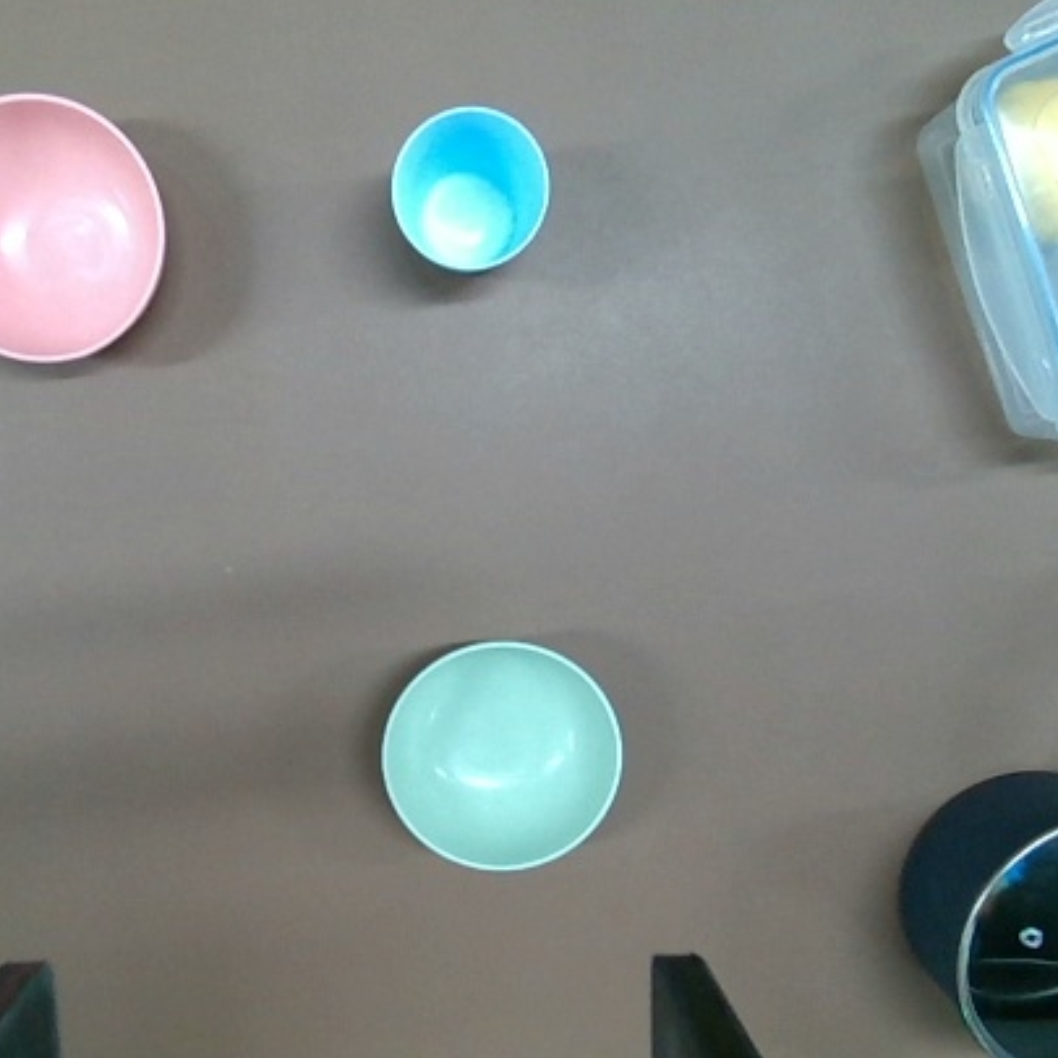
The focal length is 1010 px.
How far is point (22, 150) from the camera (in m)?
0.546
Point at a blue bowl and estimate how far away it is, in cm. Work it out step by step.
Pixel: (474, 181)
Edges: (470, 108), (470, 270)
Span in pixels = 270 - 108 = 162 px
Actual span ≈ 8.5 cm
Depth = focal length × actual span / span in pixels = 1010 × 8.5 / 162 = 53.0 cm
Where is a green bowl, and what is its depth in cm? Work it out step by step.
Pixel: (502, 740)
Edges: (382, 757), (620, 757)
Span in pixels = 620 - 382 = 238 px
Actual span ≈ 13.8 cm
Depth = focal length × actual span / span in pixels = 1010 × 13.8 / 238 = 58.6 cm
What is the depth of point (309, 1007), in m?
0.655
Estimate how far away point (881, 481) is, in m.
0.591
